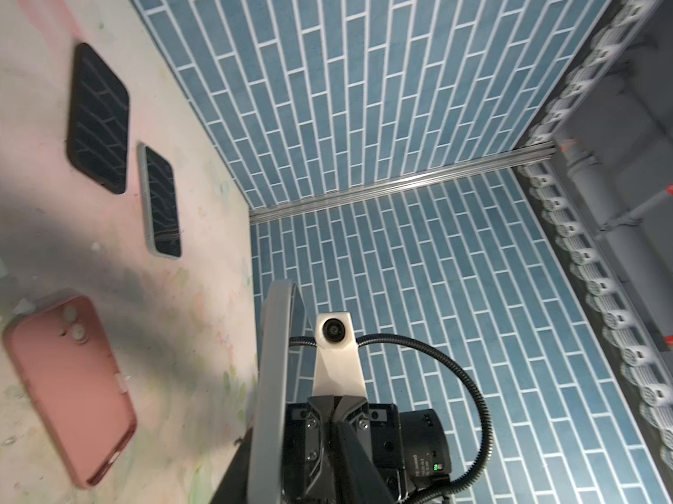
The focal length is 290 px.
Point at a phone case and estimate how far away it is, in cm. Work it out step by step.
Pixel: (57, 343)
Opposite edges: (42, 311), (114, 460)
Span in the image = sqrt((114 - 42)**2 + (460 - 311)**2) = 165 px
Real span ~ 15.1 cm
Depth = focal length * real span / span in the image = 290 * 15.1 / 165 = 26.5 cm
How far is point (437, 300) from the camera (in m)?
0.790
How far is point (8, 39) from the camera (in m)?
0.254
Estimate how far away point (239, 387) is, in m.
0.622
